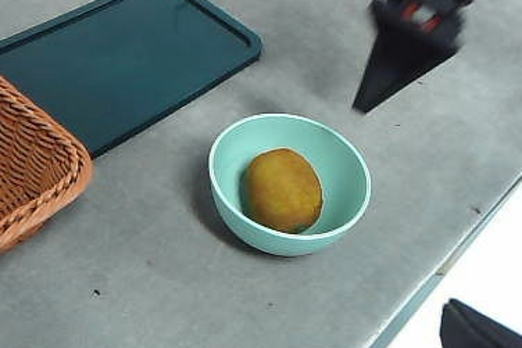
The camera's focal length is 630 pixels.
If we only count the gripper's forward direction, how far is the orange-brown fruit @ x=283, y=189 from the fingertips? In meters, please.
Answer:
About 0.326 m along the axis.
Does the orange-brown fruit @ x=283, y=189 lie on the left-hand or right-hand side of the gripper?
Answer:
For the orange-brown fruit @ x=283, y=189, it's right.
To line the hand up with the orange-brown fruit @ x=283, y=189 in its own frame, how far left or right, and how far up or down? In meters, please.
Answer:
Go 0.053 m to the right and 0.106 m down.
